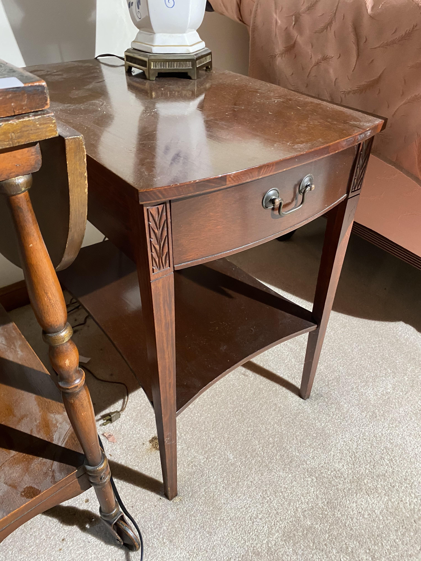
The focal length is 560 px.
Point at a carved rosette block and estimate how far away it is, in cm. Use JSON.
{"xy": [158, 238], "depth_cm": 85.1}
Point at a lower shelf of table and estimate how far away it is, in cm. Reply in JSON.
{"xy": [200, 316], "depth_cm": 132.2}
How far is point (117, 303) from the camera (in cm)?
133.4
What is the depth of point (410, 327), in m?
1.701
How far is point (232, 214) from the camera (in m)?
0.905
